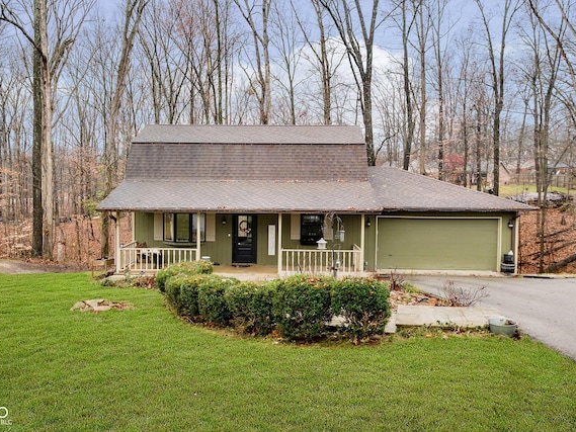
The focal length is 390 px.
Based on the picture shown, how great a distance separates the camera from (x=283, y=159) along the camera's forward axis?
14.8m

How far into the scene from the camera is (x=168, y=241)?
13949mm

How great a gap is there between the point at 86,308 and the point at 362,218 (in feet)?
26.0

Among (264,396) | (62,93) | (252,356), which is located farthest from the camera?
(62,93)

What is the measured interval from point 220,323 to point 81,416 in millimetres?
3103

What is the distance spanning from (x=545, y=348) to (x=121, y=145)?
29.3m

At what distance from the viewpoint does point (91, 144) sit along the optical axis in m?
30.2

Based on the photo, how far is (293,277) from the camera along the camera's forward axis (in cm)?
661

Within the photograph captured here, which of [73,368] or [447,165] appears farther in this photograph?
[447,165]

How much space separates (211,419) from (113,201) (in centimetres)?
1015

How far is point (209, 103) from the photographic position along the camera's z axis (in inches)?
930

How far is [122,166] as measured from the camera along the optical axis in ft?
91.0

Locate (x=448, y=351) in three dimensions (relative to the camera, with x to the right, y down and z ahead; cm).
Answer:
(245, 207, 596)

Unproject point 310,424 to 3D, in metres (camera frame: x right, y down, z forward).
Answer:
(0.23, 2.15, 4.06)

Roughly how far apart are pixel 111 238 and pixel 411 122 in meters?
18.6

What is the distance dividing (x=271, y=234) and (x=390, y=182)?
5.08 meters

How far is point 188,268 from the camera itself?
9126 millimetres

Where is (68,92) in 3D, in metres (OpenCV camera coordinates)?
(-14.11, -7.94, 25.54)

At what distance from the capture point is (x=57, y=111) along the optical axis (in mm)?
25284

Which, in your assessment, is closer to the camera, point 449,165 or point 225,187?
point 225,187

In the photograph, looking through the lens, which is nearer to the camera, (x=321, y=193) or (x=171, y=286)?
(x=171, y=286)

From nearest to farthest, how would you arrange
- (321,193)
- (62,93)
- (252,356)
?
(252,356)
(321,193)
(62,93)

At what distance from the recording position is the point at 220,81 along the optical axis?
23.6 meters
